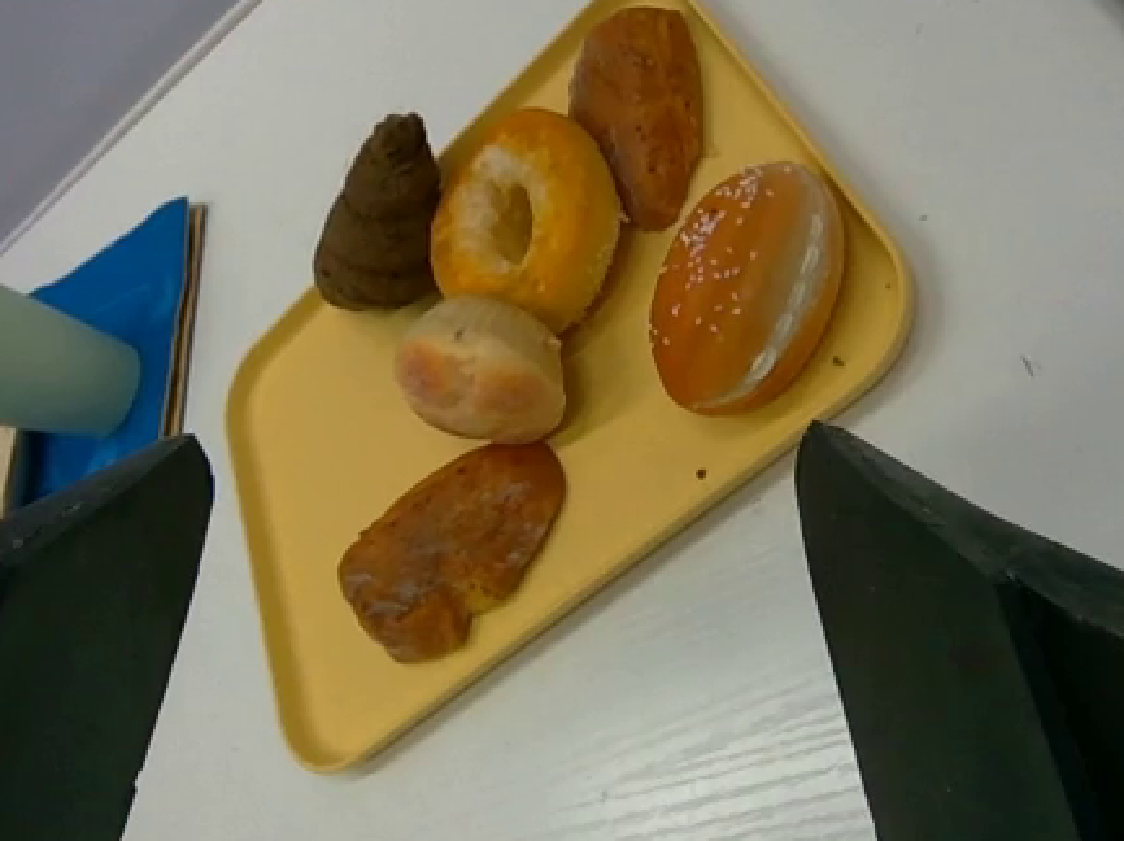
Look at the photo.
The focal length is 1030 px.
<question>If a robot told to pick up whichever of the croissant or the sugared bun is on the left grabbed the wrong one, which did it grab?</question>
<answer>the sugared bun</answer>
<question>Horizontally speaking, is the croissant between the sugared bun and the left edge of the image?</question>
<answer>yes</answer>
